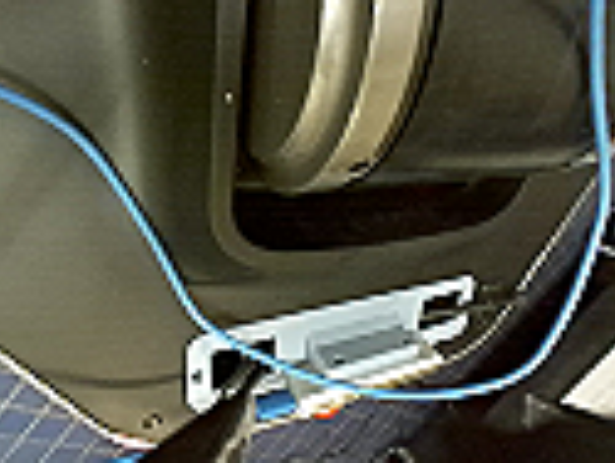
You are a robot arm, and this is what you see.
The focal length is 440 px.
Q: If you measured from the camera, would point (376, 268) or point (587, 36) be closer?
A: Going with point (587, 36).
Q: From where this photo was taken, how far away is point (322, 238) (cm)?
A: It's roughly 23.6 cm from the lens.
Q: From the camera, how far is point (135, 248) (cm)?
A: Estimated at 20.4 cm.
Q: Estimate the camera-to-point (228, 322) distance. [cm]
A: It's about 24.4 cm away.
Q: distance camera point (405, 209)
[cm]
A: Its depth is about 28.5 cm.
